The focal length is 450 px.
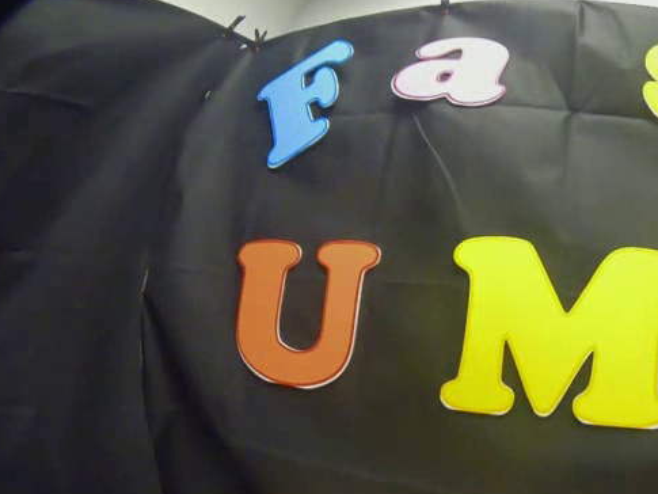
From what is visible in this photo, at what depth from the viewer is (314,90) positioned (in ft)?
3.086

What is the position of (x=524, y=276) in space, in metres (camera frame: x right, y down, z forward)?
(0.300, 0.046, 0.625)

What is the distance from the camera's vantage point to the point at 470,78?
0.814 meters

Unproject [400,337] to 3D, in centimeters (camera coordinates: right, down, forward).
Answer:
(11.7, 16.7, 69.4)

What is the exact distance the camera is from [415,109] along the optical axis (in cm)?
82.4

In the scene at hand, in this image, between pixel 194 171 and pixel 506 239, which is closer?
pixel 506 239

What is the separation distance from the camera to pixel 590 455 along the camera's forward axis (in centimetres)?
49.1

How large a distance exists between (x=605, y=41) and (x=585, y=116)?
25.3 centimetres

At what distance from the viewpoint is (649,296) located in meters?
0.517

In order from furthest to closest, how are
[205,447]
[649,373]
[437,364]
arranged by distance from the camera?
[205,447] > [437,364] > [649,373]

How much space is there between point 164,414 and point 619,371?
0.939m

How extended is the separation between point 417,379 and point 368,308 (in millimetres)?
159

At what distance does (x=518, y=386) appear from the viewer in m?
0.579

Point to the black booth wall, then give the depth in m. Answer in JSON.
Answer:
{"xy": [506, 490], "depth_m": 0.543}

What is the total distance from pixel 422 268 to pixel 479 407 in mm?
275

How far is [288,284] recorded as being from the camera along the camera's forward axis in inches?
32.22

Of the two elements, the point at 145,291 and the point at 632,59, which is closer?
the point at 632,59

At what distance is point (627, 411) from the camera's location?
48.1 centimetres
